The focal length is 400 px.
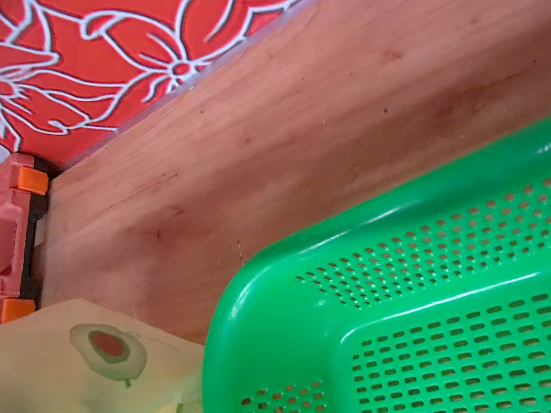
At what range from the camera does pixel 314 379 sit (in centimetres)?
27.1

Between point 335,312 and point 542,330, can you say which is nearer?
point 542,330

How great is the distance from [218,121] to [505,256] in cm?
30.1

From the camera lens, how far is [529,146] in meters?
0.170

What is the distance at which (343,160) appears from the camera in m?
0.325

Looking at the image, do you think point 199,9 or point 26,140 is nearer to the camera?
point 199,9

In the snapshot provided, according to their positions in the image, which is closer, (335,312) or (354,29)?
(335,312)

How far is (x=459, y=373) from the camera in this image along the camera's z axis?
9.26 inches

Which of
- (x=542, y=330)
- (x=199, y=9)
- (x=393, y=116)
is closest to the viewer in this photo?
(x=542, y=330)

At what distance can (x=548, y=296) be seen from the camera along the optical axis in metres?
0.220

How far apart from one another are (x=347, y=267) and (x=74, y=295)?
0.438 meters

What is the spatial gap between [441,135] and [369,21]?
0.395 feet

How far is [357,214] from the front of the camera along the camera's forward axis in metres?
0.196

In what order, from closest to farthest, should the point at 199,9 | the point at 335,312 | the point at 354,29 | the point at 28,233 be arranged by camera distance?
the point at 335,312
the point at 354,29
the point at 199,9
the point at 28,233

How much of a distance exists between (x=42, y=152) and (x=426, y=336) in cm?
61.2

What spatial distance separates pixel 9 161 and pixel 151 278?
35.0 cm

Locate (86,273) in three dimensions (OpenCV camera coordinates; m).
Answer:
(-0.246, 0.083, 0.518)

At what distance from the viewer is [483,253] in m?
0.219

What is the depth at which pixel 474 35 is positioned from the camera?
285mm

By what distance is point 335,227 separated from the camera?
20.2cm

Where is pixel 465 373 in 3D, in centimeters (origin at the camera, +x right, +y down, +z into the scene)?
(11.2, 9.2, 23.5)

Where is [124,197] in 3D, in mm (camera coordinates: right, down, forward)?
(-190, -9, 505)

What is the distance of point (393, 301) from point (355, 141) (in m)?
0.124
